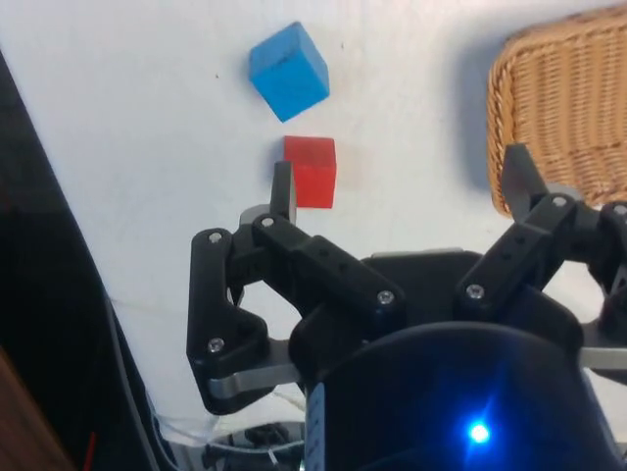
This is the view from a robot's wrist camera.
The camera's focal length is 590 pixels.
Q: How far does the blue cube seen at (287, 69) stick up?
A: 2.0 in.
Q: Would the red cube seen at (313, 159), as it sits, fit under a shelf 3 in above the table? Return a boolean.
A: True
